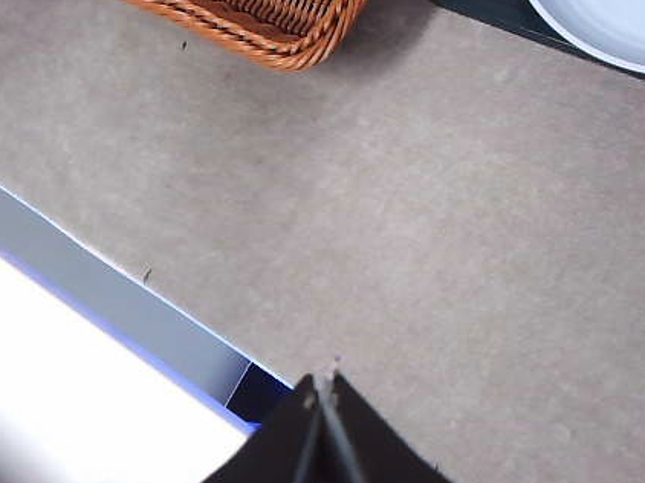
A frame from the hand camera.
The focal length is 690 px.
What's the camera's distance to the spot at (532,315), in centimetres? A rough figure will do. 36 cm
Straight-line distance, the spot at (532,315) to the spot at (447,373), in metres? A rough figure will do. 0.05 m
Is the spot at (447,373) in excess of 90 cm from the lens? no
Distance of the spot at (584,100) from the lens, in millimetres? 371 mm
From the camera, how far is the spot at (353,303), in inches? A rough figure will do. 15 in
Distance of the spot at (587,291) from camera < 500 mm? yes
